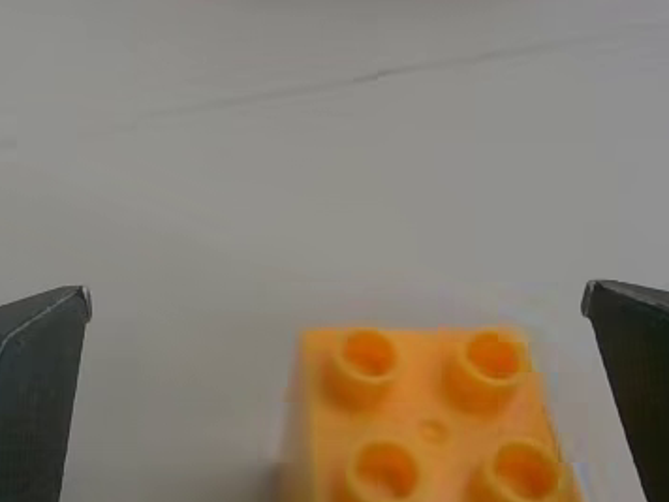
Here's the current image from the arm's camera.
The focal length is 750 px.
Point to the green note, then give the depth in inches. no green note visible
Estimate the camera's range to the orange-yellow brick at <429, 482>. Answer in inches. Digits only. 4
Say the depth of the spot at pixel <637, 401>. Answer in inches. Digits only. 4
